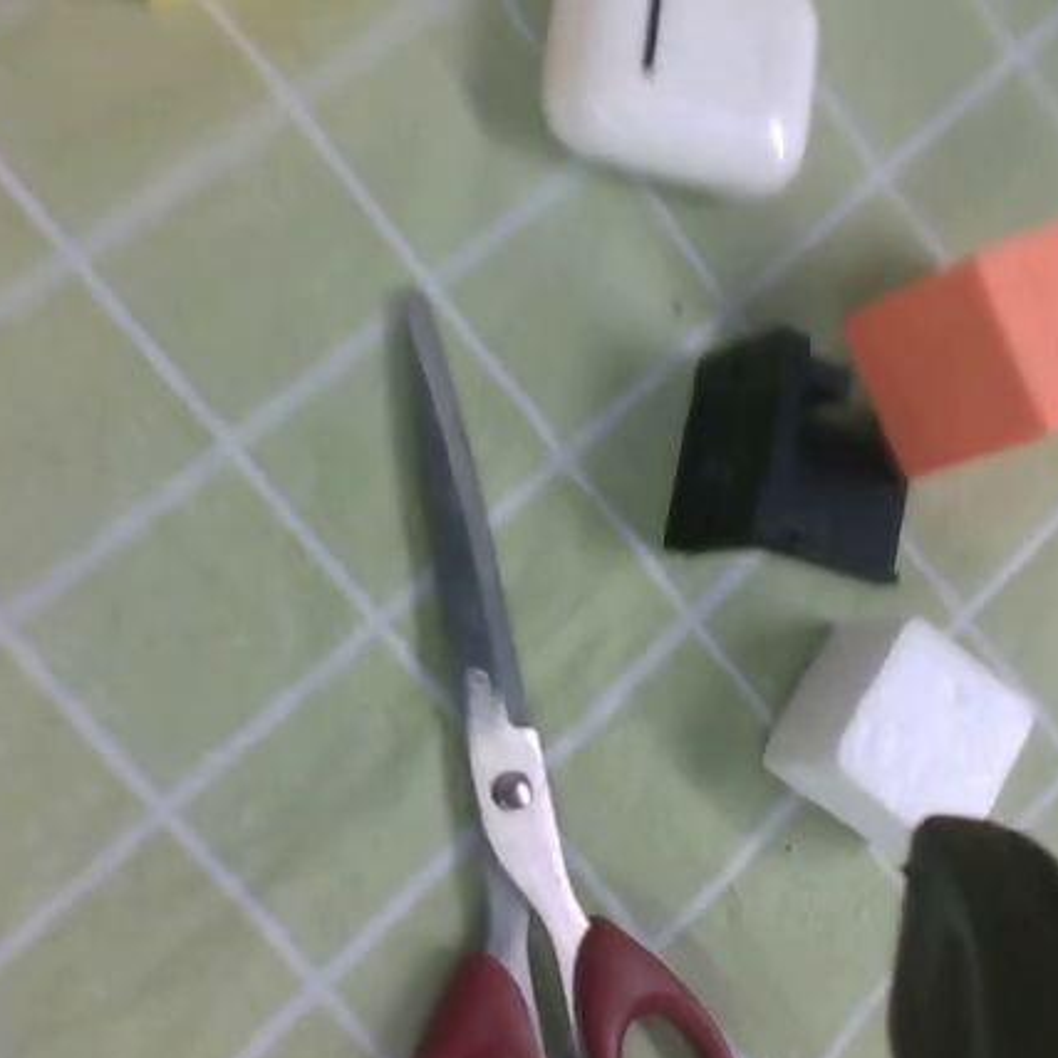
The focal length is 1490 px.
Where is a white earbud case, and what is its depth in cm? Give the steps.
Pixel: (677, 87)
Edges: (543, 99), (811, 99)
Size in pixels = 811 − 543 = 268 px
Actual size ≈ 4.9 cm
Distance = focal length × actual size / size in pixels = 1490 × 4.9 / 268 = 27.2 cm
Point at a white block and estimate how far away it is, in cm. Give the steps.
Pixel: (903, 729)
Edges: (810, 667), (992, 807)
Size in pixels = √((992 − 810)² + (807 − 667)²) = 230 px
Actual size ≈ 4.0 cm
Distance = focal length × actual size / size in pixels = 1490 × 4.0 / 230 = 25.9 cm
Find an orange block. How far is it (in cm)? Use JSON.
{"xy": [989, 343], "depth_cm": 24.5}
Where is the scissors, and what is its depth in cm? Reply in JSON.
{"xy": [526, 918], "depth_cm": 25.7}
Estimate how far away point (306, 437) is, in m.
0.259
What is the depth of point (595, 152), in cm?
27.4
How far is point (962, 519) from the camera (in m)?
0.301
